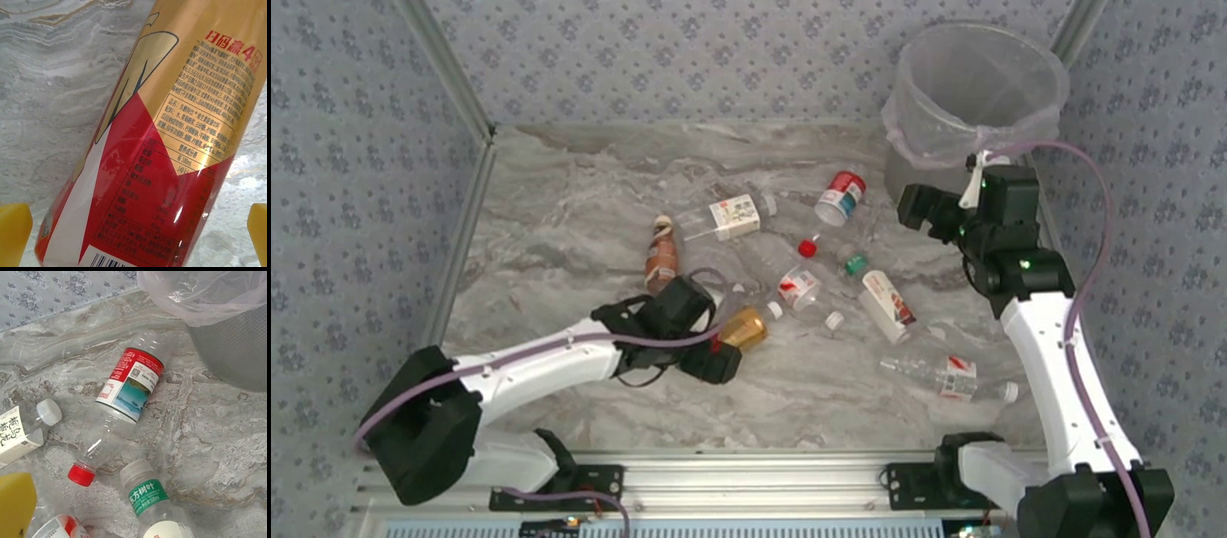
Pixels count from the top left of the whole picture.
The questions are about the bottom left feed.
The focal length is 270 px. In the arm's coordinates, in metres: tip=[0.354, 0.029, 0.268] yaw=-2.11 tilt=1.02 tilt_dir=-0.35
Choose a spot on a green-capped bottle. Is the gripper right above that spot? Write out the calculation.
Green-capped bottle: at (146, 498)
Where the gripper would land: (234, 525)
Error right in the image: about -0.085 m
Error up in the image: about 0.026 m
Image right, in the arm's axes = (cos(yaw), sin(yaw)) = (cos(-2.11), sin(-2.11)) = (-0.513, -0.858)
Image up, in the arm's axes = (-sin(yaw), cos(yaw)) = (0.858, -0.513)
Move = error right * image right + error up * image up = -0.085 * (-0.513, -0.858) + 0.026 * (0.858, -0.513) = (0.066, 0.060) m
Goal = tip + move = (0.354, 0.029) + (0.066, 0.060) = (0.420, 0.089) m
Length of the move = sqrt(0.066^2 + 0.060^2) = 0.089 m
Lined up (within 0.02 m)? 0.089 >= 0.02, so no
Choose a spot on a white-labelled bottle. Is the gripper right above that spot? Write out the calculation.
White-labelled bottle: at (8, 436)
Where the gripper would land: (234, 525)
Error right in the image: about -0.298 m
Error up in the image: about 0.121 m
Image right, in the arm's axes = (cos(yaw), sin(yaw)) = (cos(-2.11), sin(-2.11)) = (-0.513, -0.858)
Image up, in the arm's axes = (-sin(yaw), cos(yaw)) = (0.858, -0.513)
Move = error right * image right + error up * image up = -0.298 * (-0.513, -0.858) + 0.121 * (0.858, -0.513) = (0.257, 0.194) m
Goal = tip + move = (0.354, 0.029) + (0.257, 0.194) = (0.611, 0.223) m
Length of the move = sqrt(0.257^2 + 0.194^2) = 0.322 m
Lined up (within 0.02 m)? 0.322 >= 0.02, so no
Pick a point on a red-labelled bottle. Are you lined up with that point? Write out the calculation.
Red-labelled bottle: at (130, 387)
Where the gripper would land: (234, 525)
Error right in the image: about -0.106 m
Error up in the image: about 0.162 m
Image right, in the arm's axes = (cos(yaw), sin(yaw)) = (cos(-2.11), sin(-2.11)) = (-0.513, -0.858)
Image up, in the arm's axes = (-sin(yaw), cos(yaw)) = (0.858, -0.513)
Move = error right * image right + error up * image up = -0.106 * (-0.513, -0.858) + 0.162 * (0.858, -0.513) = (0.193, 0.008) m
Goal = tip + move = (0.354, 0.029) + (0.193, 0.008) = (0.547, 0.037) m
Length of the move = sqrt(0.193^2 + 0.008^2) = 0.193 m
Lined up (within 0.02 m)? 0.193 >= 0.02, so no
